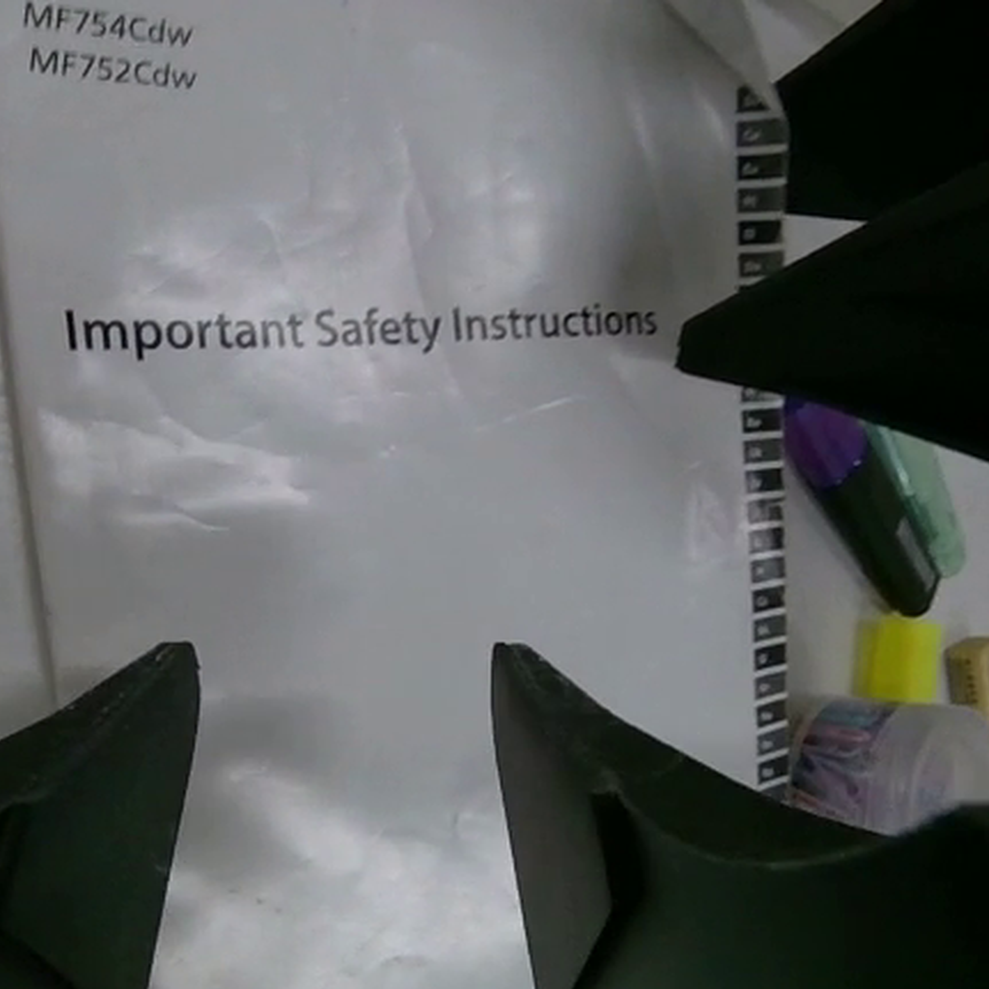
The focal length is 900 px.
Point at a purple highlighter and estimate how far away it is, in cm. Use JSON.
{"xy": [834, 457], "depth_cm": 27.7}
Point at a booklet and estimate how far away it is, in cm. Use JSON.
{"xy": [354, 265], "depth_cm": 19.4}
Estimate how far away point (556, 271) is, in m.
0.203
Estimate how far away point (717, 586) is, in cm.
22.8
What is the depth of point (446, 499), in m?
0.205
